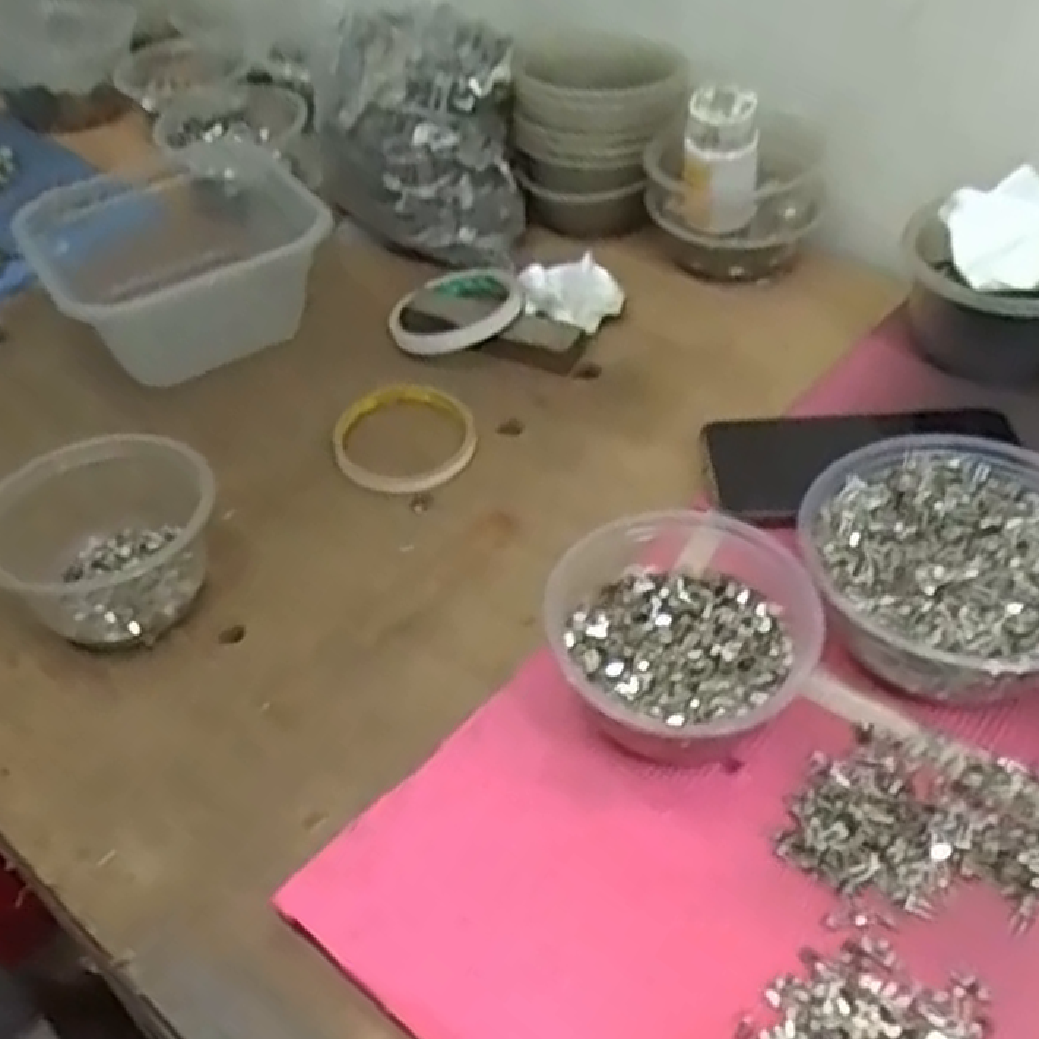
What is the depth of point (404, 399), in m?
0.673
